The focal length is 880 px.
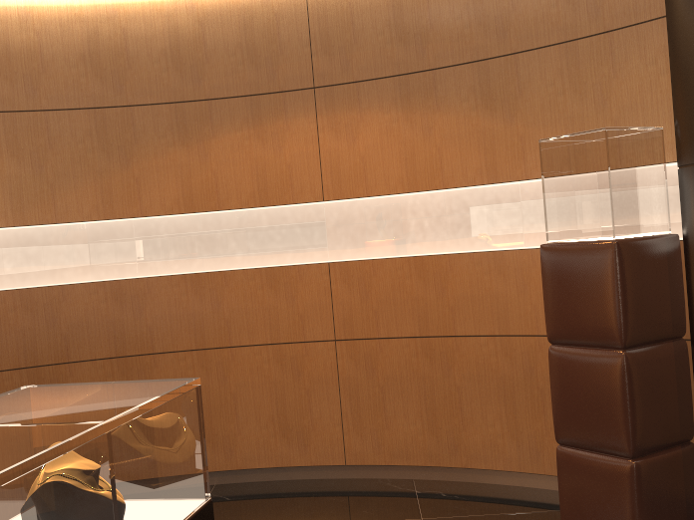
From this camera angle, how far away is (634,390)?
13.0 ft

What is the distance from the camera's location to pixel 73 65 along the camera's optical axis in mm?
5744

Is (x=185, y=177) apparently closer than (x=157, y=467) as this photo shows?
No

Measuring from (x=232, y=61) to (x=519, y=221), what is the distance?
216cm

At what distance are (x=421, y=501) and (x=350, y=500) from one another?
44cm

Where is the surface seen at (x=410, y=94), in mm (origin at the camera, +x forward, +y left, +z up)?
(5577, -396, 1044)

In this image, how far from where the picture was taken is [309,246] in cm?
584

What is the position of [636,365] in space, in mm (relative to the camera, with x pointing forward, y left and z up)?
(3985, -1280, -466)

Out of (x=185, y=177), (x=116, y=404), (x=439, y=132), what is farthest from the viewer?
(x=185, y=177)

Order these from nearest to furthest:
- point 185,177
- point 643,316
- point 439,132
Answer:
point 643,316 < point 439,132 < point 185,177

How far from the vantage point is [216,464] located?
5931 millimetres

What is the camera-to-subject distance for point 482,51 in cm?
534

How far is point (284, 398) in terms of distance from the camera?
590 cm

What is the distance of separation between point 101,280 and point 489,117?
2.71 metres

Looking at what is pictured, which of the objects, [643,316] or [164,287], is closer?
[643,316]

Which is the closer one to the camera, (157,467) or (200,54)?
(157,467)

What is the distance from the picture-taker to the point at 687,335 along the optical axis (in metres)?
4.65

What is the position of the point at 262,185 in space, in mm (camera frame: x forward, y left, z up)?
(5862, 562, 495)

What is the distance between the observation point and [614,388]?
400cm

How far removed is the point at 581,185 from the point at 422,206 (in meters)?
1.61

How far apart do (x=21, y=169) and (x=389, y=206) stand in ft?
7.86

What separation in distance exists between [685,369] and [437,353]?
68.9 inches

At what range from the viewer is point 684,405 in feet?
13.6
